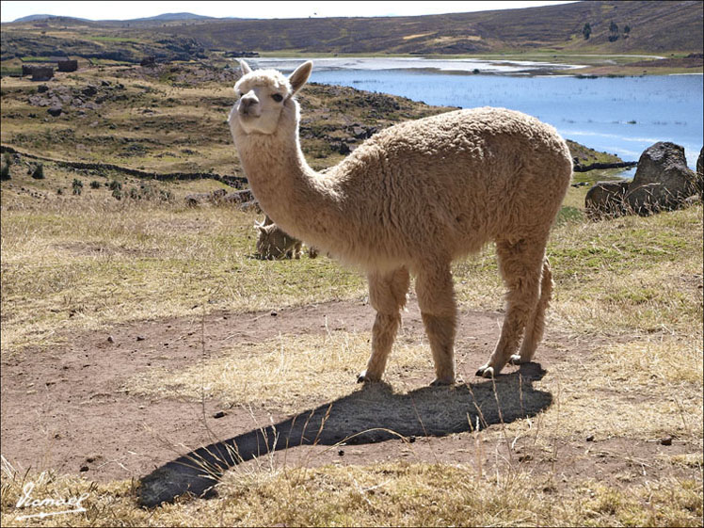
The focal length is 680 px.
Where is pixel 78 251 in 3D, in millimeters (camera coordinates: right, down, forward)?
(-4773, -214, 11797)

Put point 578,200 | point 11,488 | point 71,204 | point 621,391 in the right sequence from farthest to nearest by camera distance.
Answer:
point 578,200, point 71,204, point 621,391, point 11,488

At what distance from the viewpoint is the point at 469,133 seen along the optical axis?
5.79 m

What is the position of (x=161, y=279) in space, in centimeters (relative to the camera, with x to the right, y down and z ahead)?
(-285, 23, 1012)

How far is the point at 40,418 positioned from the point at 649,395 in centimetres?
521

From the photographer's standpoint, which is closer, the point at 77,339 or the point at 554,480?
the point at 554,480

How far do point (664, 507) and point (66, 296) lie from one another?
8.21 m

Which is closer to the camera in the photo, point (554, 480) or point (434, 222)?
point (554, 480)

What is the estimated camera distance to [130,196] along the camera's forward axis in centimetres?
2205

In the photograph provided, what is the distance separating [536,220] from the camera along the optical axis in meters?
6.02

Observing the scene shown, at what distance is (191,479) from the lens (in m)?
4.49

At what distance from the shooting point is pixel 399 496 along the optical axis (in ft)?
13.0

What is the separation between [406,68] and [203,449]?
39.4 m

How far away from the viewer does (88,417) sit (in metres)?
6.05

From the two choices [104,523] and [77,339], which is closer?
[104,523]

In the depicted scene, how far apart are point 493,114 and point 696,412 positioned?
115 inches

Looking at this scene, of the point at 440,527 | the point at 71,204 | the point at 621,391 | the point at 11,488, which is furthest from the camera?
the point at 71,204

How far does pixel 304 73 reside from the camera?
5266mm

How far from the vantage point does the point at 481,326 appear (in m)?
7.72

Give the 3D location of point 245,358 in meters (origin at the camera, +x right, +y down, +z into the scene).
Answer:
(-1.12, 0.99, 7.11)

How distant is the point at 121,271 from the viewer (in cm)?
1047

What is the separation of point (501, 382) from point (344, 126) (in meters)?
41.9

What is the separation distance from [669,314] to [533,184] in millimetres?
2371
